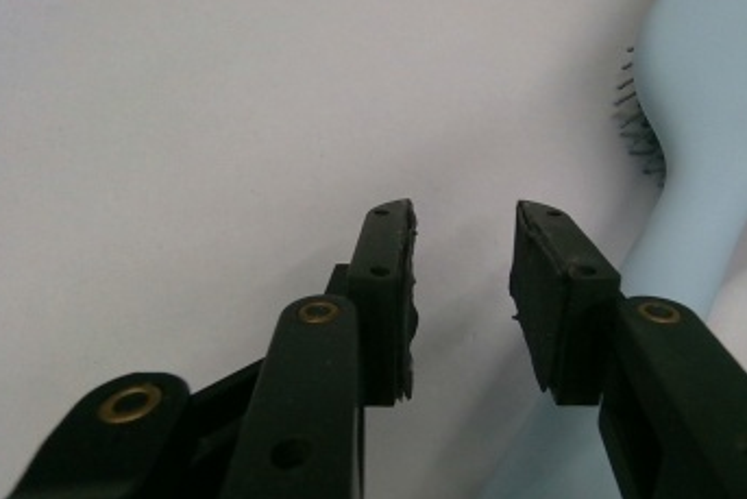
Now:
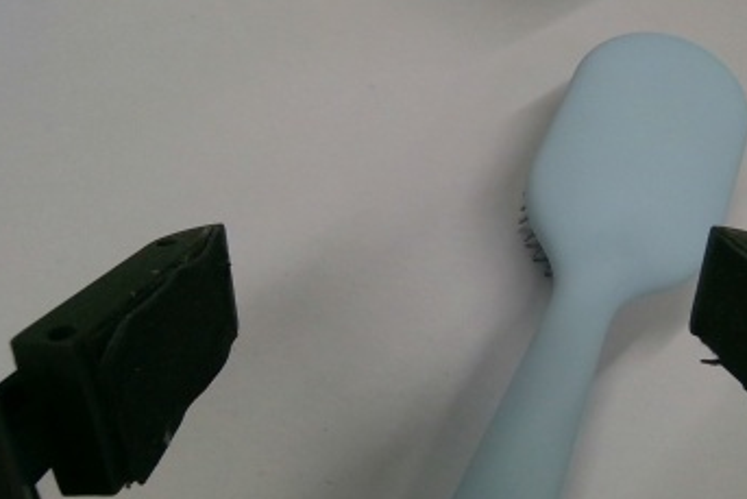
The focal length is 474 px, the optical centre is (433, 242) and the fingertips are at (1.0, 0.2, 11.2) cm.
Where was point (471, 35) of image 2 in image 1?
out of view
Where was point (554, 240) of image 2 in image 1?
[674, 123]
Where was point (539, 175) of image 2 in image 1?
[651, 46]
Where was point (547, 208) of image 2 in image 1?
[665, 84]
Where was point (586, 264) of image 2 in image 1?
[719, 153]
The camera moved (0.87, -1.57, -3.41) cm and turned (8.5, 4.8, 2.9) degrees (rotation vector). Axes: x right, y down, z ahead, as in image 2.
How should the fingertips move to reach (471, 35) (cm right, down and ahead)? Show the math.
In image 1: out of view, so can't triangulate
Estimated depth ≈ 25.3 cm
Right of the camera = (x - centre x) * depth / focal length = (471 - 433) * 25.3 / 474 = 2.0 cm
Down from the camera = (y - centre y) * depth / focal length = (35 - 242) * 25.3 / 474 = -11.0 cm
From the fingertips = (right, down, depth) - fingertips = (2.0, -11.0, 25.3) - (1.0, 0.2, 11.2) = (1.0, -11.2, 14.1) cm
Between the fingers? no
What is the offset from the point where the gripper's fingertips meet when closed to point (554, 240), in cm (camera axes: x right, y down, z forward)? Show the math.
In image 1: (674, 123)
Lens distortion: small
Corrected for the turn = (674, 123) rotated by (-8.5, -4.8, -2.9) degrees = (616, 188)
Parallax in x = 616 - 554 = 62 px
Pixels from centre = 616 - 433 = 183 px
Depth = (focal length * move right - pixels from centre * move ahead) / parallax = (474 * 0.87 - 183 * (-3.41)) / 62 = (412.38 - (-624.03)) / 62 = 1036.41 / 62 = 16.7 cm
Right of the camera = (x - centre x) * depth / focal length = (554 - 433) * 16.7 / 474 = 4.3 cm
Down from the camera = (y - centre y) * depth / focal length = (240 - 242) * 16.7 / 474 = -0.1 cm
From the fingertips = (right, down, depth) - fingertips = (4.3, -0.1, 16.7) - (1.0, 0.2, 11.2) = (3.3, -0.3, 5.5) cm
Between the fingers? no
